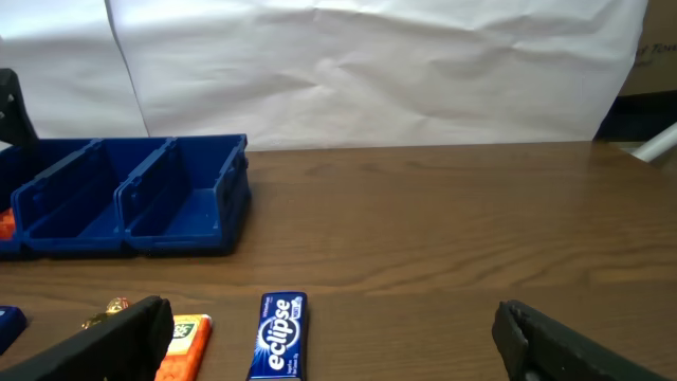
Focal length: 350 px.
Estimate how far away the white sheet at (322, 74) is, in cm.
57.1
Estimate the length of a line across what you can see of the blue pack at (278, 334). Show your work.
Physical size ≈ 3.7 cm
Edges: (257, 334), (305, 336)
Apparent size = √((305 - 257)² + (336 - 334)²) = 48 px
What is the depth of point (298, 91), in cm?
57.1
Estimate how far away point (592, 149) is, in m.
0.61
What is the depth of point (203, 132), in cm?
59.7
